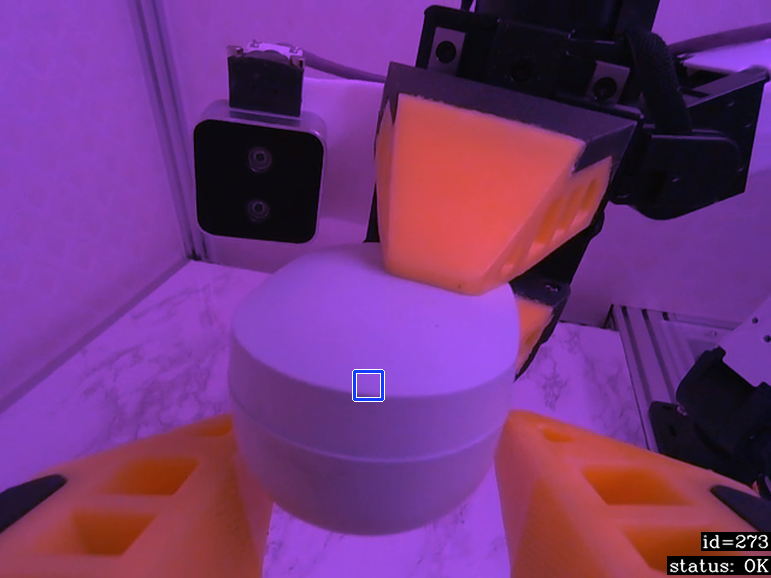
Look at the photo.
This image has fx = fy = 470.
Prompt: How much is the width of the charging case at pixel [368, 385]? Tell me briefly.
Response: Somewhere near 1.6 in.

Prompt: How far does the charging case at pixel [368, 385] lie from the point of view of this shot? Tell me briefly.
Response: Close to 2.2 in.

